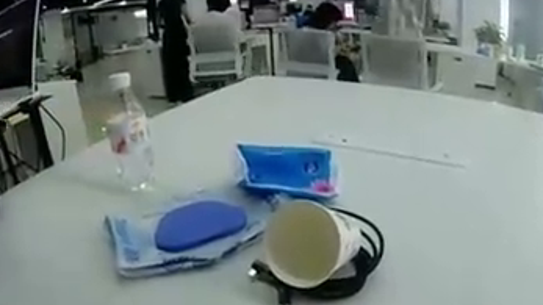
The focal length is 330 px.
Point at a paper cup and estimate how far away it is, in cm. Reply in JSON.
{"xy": [310, 241], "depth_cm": 26.0}
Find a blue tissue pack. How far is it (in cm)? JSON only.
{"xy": [296, 171], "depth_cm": 45.4}
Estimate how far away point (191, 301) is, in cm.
28.9
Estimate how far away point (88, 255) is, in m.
0.348
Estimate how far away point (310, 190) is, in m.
0.432
